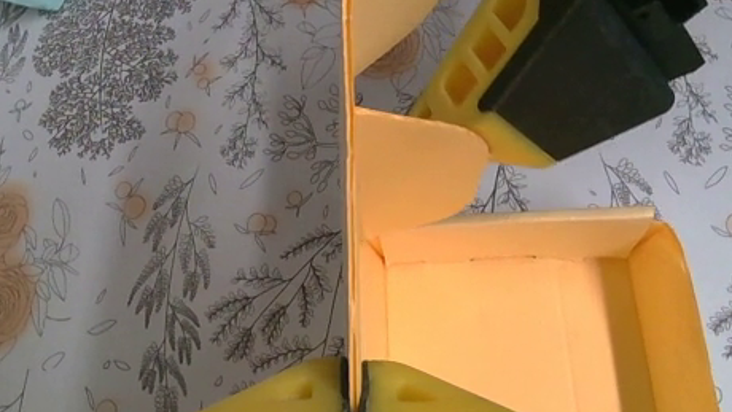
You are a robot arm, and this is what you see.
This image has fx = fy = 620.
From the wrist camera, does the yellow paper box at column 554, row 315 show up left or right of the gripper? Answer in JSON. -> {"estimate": "right"}
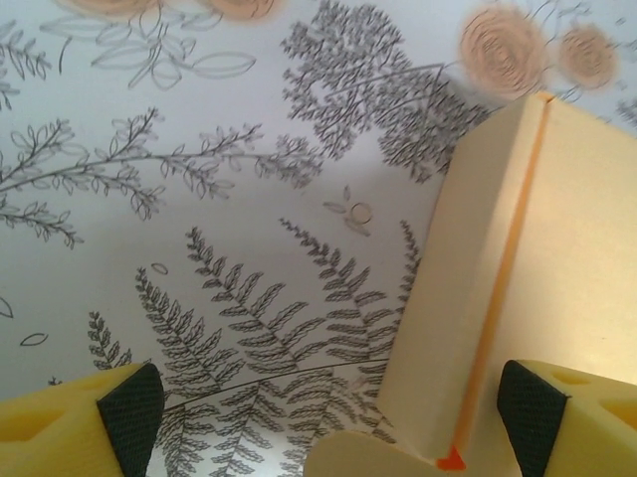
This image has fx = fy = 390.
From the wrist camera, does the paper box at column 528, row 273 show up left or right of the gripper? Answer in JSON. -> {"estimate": "right"}
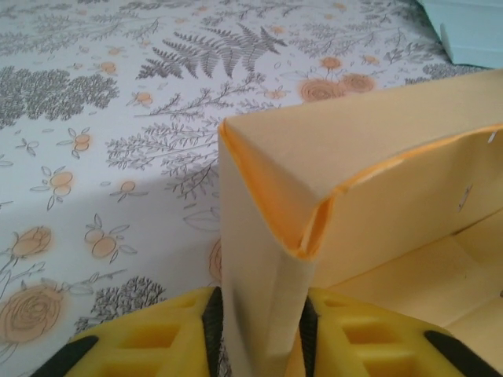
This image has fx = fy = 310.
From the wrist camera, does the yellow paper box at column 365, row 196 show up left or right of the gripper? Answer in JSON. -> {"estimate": "right"}
